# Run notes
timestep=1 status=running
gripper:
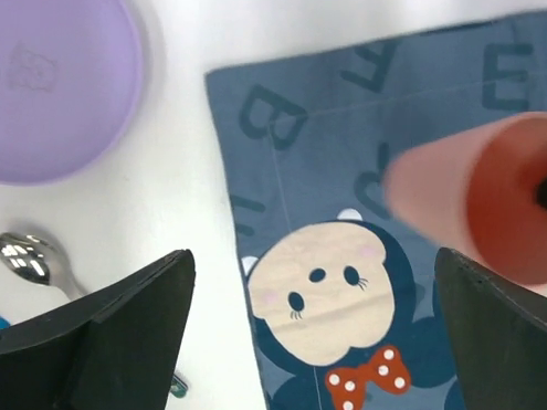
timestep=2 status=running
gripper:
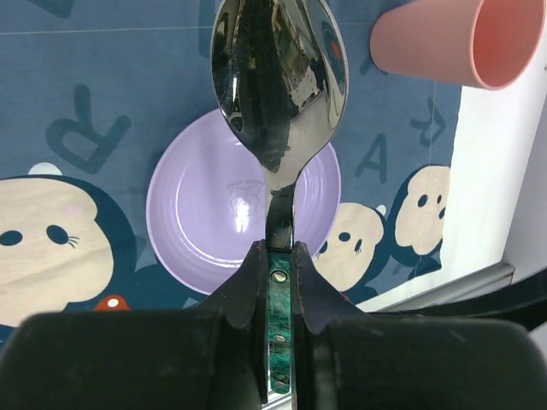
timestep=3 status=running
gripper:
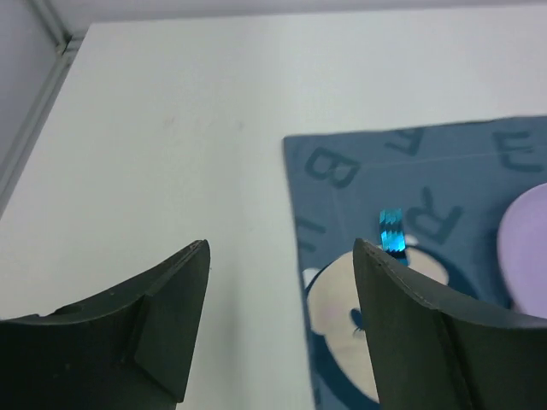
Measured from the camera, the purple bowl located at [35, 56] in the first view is 388 mm away.
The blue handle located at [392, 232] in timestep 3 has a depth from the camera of 325 mm.
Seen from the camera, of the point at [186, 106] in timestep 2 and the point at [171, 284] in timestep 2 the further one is the point at [171, 284] in timestep 2.
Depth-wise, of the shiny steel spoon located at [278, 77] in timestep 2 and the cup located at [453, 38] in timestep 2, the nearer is the shiny steel spoon.
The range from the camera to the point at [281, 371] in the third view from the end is 402 mm.
